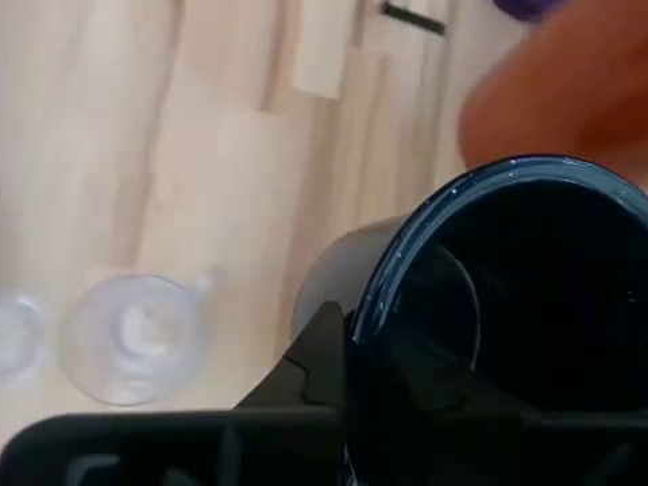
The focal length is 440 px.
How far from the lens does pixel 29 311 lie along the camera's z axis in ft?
0.96

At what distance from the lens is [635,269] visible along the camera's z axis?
4.86 inches

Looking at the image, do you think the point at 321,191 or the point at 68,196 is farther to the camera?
the point at 321,191

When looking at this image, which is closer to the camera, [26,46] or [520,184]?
[520,184]

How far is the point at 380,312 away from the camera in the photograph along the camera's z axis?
0.09 m

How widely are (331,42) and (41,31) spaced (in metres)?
0.22

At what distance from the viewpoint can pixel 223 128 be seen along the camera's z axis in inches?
13.33

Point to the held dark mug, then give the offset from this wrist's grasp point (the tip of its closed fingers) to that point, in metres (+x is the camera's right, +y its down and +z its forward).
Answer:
[542, 292], offset (0.063, -0.003, 0.037)

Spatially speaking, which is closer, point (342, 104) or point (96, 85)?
point (96, 85)

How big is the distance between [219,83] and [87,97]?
96 millimetres

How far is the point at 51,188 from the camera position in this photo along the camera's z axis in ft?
0.99

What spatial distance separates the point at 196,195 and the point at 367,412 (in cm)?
27.3

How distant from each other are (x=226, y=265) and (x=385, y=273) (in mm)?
253

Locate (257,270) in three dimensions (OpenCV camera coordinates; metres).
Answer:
(-0.051, 0.021, 0.335)

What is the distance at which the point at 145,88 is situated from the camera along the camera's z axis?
1.068ft

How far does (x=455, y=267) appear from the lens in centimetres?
16.3

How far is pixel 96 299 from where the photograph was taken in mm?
305

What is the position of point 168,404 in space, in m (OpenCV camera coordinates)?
(-0.111, 0.115, 0.310)
